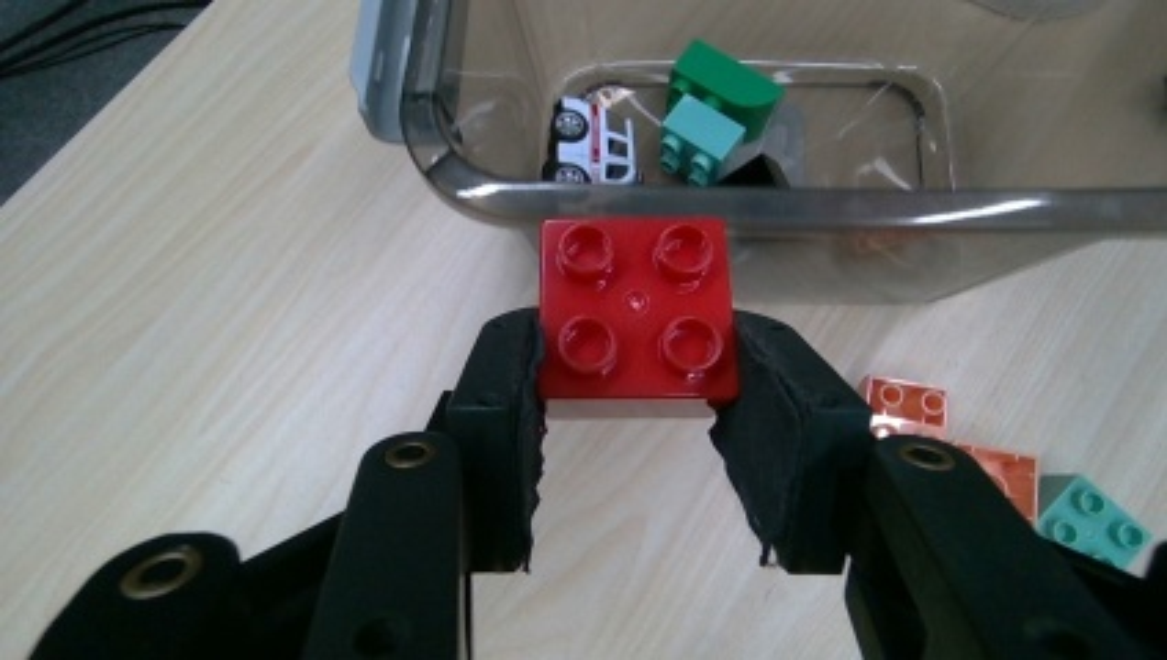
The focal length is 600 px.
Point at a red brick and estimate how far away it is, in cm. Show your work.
Pixel: (634, 312)
Edge pixels: (540, 310), (730, 310)
Size in the image = 730 − 540 = 190 px
Real size ≈ 3.2 cm
Depth = focal length × real size ÷ size in the image = 600 × 3.2 ÷ 190 = 10.1 cm
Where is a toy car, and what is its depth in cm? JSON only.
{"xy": [593, 136], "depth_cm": 25.4}
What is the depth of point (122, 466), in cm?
27.6
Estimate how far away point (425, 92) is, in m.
0.164
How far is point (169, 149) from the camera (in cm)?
31.8
